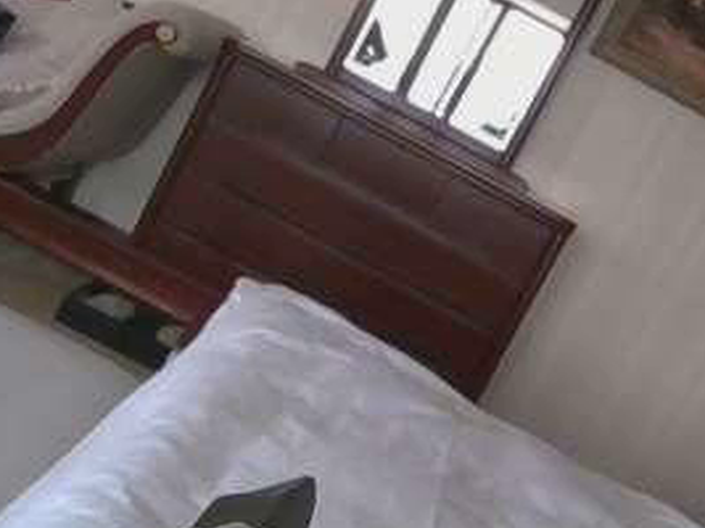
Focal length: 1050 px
Q1. Find how much deeper the spot at (532, 405) is than the spot at (368, 283) in this image. Give it in centimeters. A rough figure will do.
A1. Behind the spot at (368, 283), at a greater camera distance, sits the spot at (532, 405), by 48 cm.

Q2. Find how much deeper the spot at (619, 291) is than the spot at (59, 165) in this image. Give it in centimeters. A rough figure will do.
A2. Behind the spot at (59, 165), at a greater camera distance, sits the spot at (619, 291), by 47 cm.

Q3. What's the z-distance of the spot at (685, 27) from the camera (centimeters)? A rough figure will do.
A3. The distance from the camera to the spot at (685, 27) is 337 cm.

Q4. Report the depth value at the spot at (561, 204). Give it in centimeters. A rough figure will do.
A4. The z-distance from the camera to the spot at (561, 204) is 352 cm.

Q5. What is the depth value of the spot at (590, 93) (centimeters)? A rough figure will do.
A5. The distance between the camera and the spot at (590, 93) comes out to 345 cm.

